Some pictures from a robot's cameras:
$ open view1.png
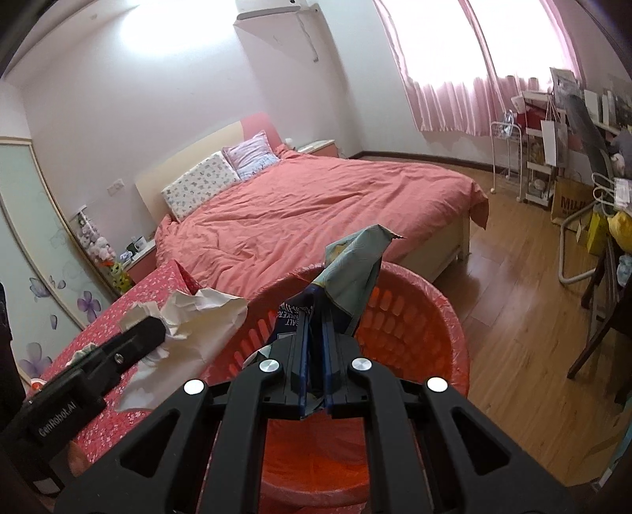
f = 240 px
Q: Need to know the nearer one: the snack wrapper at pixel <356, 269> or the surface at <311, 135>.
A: The snack wrapper at pixel <356, 269>.
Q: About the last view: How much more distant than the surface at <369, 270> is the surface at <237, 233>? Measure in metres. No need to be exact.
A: 1.0 m.
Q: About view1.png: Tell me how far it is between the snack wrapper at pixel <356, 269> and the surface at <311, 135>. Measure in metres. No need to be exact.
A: 2.8 m.
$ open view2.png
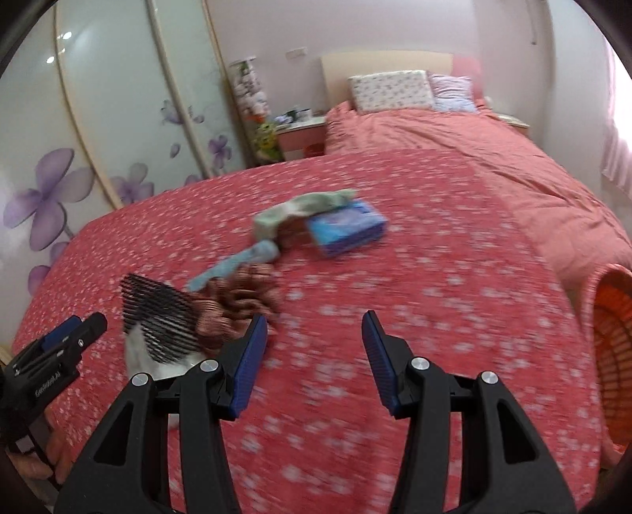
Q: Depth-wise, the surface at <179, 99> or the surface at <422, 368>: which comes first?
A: The surface at <422, 368>.
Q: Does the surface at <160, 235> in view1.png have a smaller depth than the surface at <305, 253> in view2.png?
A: No.
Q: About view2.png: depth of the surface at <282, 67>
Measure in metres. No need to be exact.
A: 1.6 m.
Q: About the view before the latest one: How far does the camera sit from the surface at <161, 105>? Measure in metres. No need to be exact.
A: 1.6 m.
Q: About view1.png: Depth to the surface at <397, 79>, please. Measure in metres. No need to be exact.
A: 1.9 m.
